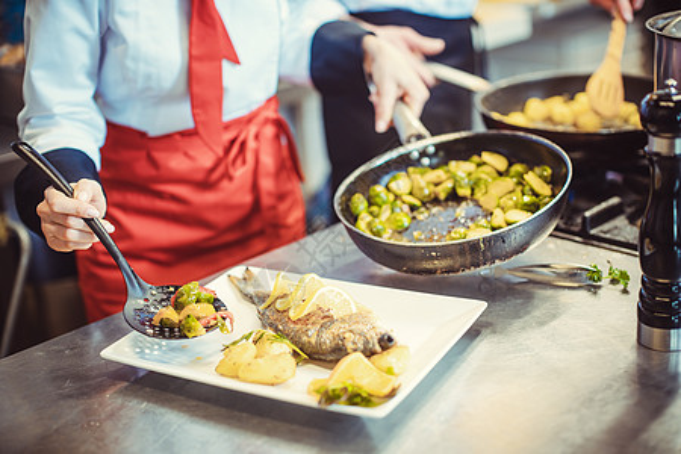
What's the span of the white square plate along its longest direction? -> 0.41 m
